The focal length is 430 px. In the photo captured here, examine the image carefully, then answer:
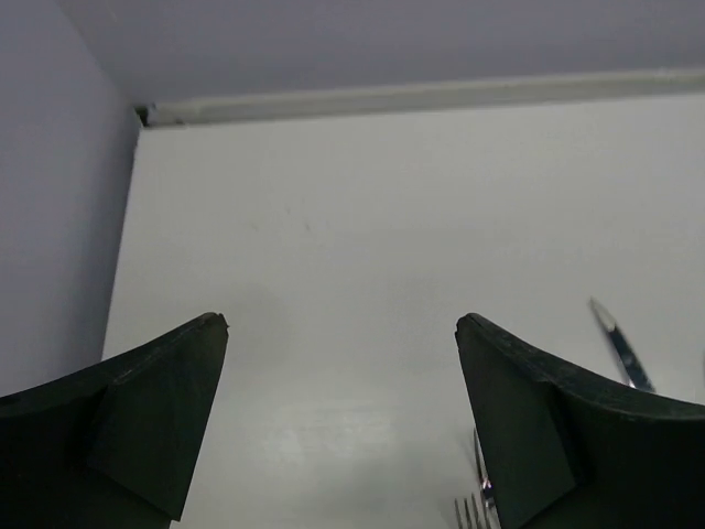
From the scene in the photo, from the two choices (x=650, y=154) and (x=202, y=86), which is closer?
(x=650, y=154)

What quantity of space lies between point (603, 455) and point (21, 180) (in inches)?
16.21

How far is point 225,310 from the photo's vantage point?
381 mm

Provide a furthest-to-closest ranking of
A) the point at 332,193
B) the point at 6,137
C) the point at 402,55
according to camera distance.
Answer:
the point at 402,55, the point at 332,193, the point at 6,137

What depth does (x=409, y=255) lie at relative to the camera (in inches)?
15.61

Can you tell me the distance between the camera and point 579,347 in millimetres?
359

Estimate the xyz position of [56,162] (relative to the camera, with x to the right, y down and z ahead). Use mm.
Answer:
(-261, -95, 373)

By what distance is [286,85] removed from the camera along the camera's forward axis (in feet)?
1.580

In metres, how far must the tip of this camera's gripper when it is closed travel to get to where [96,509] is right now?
0.087

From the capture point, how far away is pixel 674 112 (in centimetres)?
45.1

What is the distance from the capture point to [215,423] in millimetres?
345

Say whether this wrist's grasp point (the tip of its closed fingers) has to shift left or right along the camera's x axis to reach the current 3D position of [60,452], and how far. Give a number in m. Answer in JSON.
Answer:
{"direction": "left", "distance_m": 0.042}

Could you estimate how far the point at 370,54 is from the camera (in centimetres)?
45.2

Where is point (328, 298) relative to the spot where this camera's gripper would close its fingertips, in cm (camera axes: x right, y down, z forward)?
(-1.8, 0.8, 23.3)

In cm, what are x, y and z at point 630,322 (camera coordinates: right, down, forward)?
(23.6, 4.4, 36.6)

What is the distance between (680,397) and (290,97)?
464 mm

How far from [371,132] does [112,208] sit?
282 mm

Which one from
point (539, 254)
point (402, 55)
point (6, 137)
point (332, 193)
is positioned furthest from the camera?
point (402, 55)

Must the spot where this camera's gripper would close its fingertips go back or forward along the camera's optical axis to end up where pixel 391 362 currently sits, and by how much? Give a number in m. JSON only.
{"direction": "forward", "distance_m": 0.210}

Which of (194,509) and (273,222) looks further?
(273,222)

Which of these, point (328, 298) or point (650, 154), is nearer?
point (328, 298)

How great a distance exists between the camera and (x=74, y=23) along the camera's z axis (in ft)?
1.321

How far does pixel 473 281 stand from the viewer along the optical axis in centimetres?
38.5

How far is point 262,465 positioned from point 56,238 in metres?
0.260

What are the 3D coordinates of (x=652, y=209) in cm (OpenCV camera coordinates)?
(28.3, -5.8, 40.6)

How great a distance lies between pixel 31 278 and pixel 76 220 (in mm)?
79

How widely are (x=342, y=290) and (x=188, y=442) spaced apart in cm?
27.0
